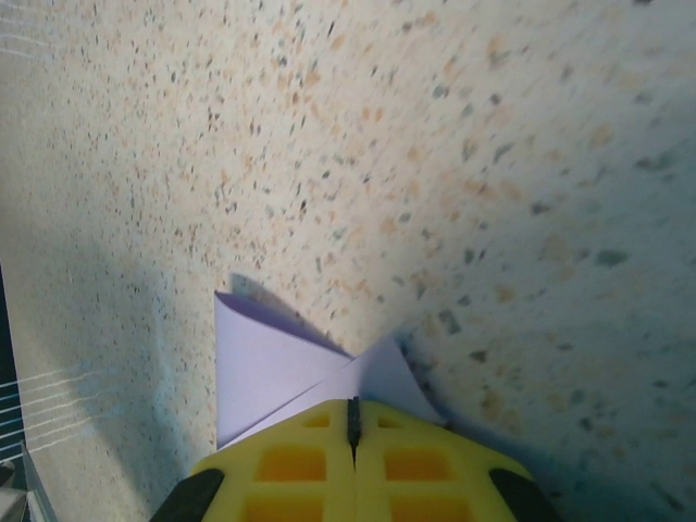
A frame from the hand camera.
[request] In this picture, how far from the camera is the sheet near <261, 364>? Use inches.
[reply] about 4.7in
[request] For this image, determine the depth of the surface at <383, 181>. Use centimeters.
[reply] about 8.3cm
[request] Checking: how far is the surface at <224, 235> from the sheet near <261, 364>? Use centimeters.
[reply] about 4.0cm
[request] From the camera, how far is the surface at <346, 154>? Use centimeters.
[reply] about 8.9cm
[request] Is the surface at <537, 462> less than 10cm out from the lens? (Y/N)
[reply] Y
